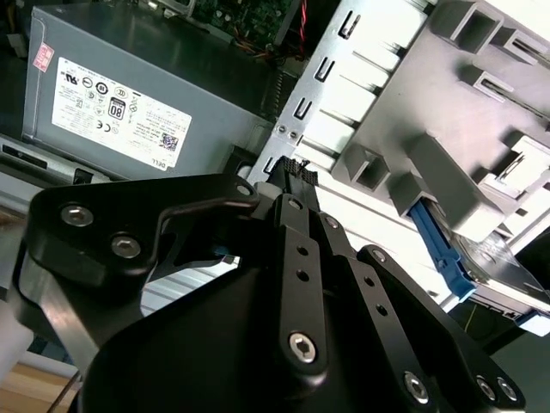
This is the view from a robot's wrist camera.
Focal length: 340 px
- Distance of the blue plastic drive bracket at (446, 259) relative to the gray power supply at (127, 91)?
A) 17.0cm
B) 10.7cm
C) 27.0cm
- C
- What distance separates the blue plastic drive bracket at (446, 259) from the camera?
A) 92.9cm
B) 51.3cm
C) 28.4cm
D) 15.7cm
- C
